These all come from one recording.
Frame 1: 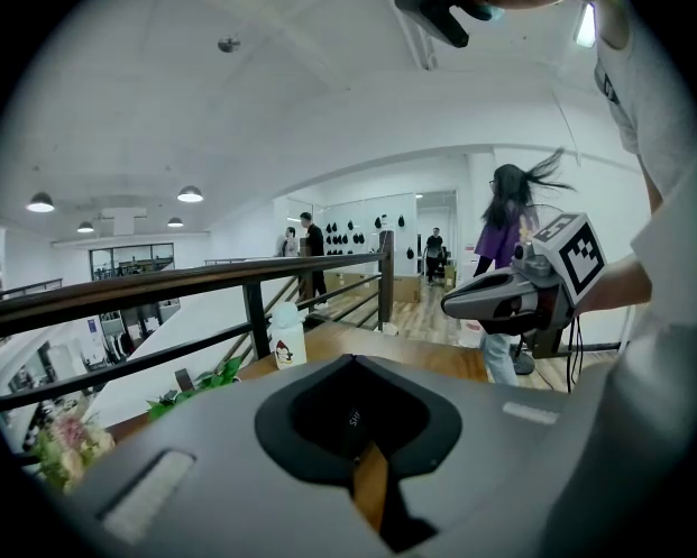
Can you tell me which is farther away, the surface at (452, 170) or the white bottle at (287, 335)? The surface at (452, 170).
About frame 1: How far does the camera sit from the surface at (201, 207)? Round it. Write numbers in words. Three hundred forty-two centimetres.
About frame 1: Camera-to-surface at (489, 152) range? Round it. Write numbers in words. One hundred twenty centimetres.
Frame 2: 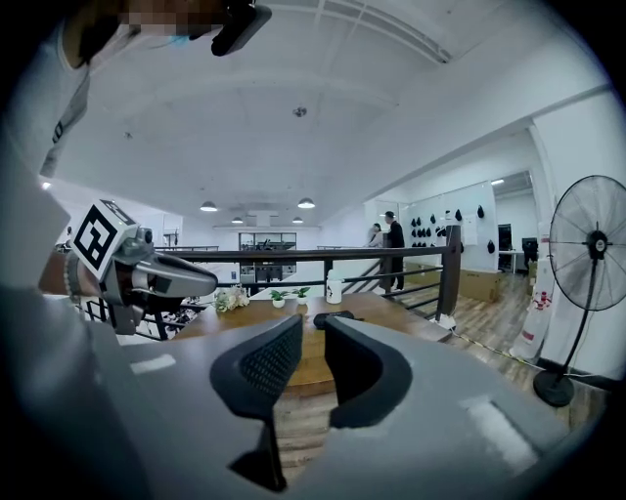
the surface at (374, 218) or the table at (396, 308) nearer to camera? The table at (396, 308).
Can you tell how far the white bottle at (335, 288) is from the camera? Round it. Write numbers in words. Seventy-seven centimetres.
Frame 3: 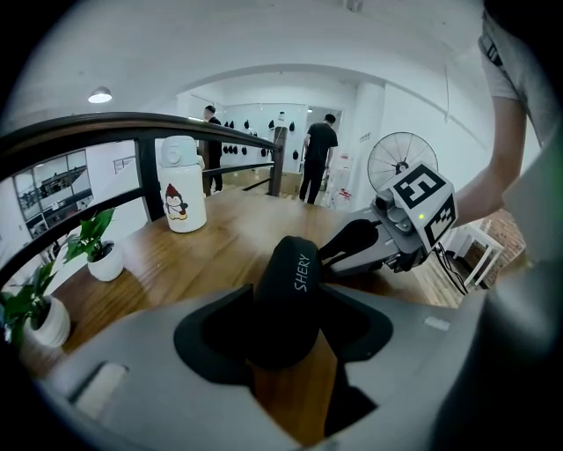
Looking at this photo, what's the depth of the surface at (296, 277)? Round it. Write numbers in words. Twelve centimetres.
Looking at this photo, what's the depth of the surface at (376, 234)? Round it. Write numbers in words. Sixteen centimetres.
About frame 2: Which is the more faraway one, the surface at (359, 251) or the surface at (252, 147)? The surface at (252, 147).
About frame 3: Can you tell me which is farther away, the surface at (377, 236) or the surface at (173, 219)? The surface at (173, 219).
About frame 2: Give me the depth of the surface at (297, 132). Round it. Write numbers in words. Two hundred sixty centimetres.
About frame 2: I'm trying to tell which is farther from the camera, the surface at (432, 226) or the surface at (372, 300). The surface at (432, 226).
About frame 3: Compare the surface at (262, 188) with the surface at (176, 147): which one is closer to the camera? The surface at (176, 147).
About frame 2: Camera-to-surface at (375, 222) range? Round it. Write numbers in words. Three hundred seventy-six centimetres.
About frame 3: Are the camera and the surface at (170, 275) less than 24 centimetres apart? Yes.
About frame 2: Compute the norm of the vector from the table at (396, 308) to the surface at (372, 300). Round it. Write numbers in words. Sixteen centimetres.
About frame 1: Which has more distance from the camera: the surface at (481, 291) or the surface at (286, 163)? The surface at (286, 163).
